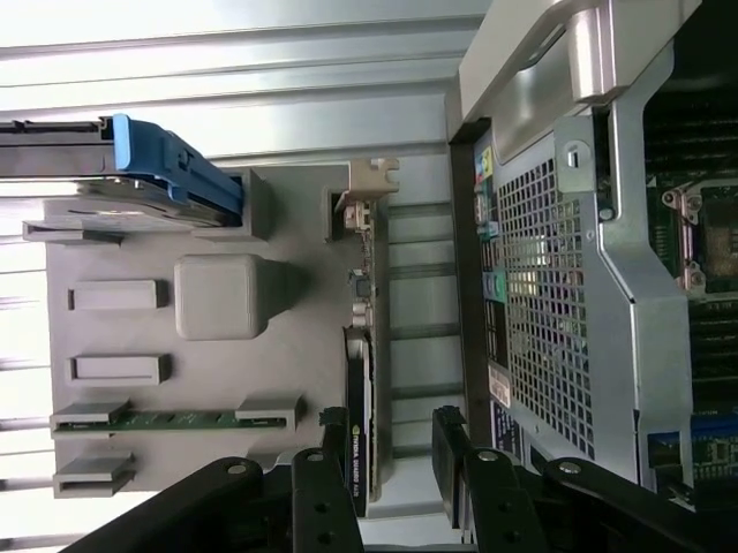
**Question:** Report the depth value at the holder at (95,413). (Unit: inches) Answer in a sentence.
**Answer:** Relative to the camera, the holder at (95,413) sits at a depth of 10.5 inches.

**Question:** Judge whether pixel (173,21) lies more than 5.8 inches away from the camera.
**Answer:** Yes

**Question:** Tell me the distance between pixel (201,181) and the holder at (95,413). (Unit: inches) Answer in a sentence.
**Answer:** As the crow flies, pixel (201,181) to the holder at (95,413) is 6.7 inches.

